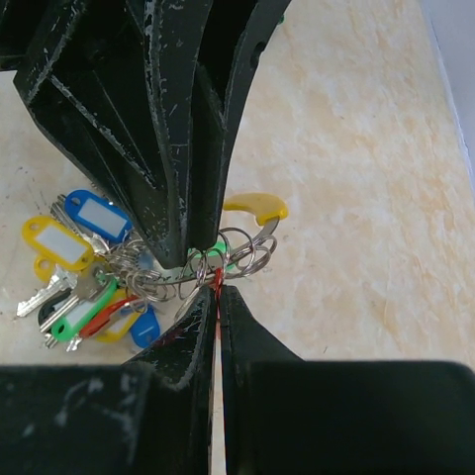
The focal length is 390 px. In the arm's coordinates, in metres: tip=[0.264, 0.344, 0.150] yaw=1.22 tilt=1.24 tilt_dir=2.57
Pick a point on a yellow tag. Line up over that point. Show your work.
Yellow tag: pixel (58, 246)
Where the gripper would land: (123, 319)
Error right in the picture ≈ -0.041 m
Error up in the picture ≈ 0.046 m
Picture right, in the arm's axes = (cos(yaw), sin(yaw)) = (cos(1.22), sin(1.22)) = (0.344, 0.939)
Picture up, in the arm's axes = (-sin(yaw), cos(yaw)) = (-0.939, 0.344)
Move = error right × picture right + error up × picture up = -0.041 × (0.344, 0.939) + 0.046 × (-0.939, 0.344) = (-0.057, -0.023) m
Target = tip + move = (0.264, 0.344) + (-0.057, -0.023) = (0.207, 0.321) m
Distance to move = √((-0.057)² + (-0.023)²) = 0.061 m
Lined up before the move (within 0.02 m)? 0.061 ≥ 0.02, so no
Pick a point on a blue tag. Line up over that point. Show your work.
Blue tag: pixel (85, 207)
Where the gripper would land: (123, 319)
Error right in the picture ≈ -0.027 m
Error up in the picture ≈ 0.075 m
Picture right, in the arm's axes = (cos(yaw), sin(yaw)) = (cos(1.22), sin(1.22)) = (0.344, 0.939)
Picture up, in the arm's axes = (-sin(yaw), cos(yaw)) = (-0.939, 0.344)
Move = error right × picture right + error up × picture up = -0.027 × (0.344, 0.939) + 0.075 × (-0.939, 0.344) = (-0.080, 0.000) m
Target = tip + move = (0.264, 0.344) + (-0.080, 0.000) = (0.184, 0.344) m
Distance to move = √((-0.080)² + 0.000²) = 0.080 m
Lined up before the move (within 0.02 m)? 0.080 ≥ 0.02, so no
